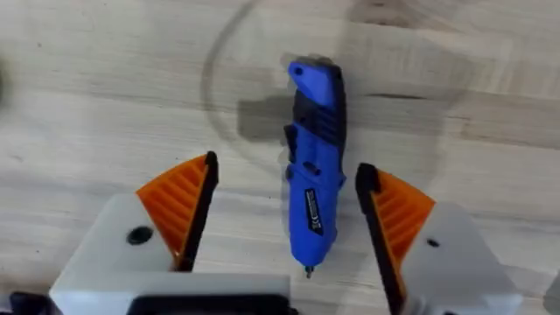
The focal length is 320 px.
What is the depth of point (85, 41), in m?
0.285
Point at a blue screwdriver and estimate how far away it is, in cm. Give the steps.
Pixel: (316, 131)
Opposite edges: (287, 168), (341, 168)
Size in the image = 341 − 287 = 54 px
True size ≈ 4.8 cm
Distance = focal length × true size ÷ size in the image = 320 × 4.8 ÷ 54 = 28.4 cm
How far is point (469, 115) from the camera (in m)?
0.293
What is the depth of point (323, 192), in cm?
28.6
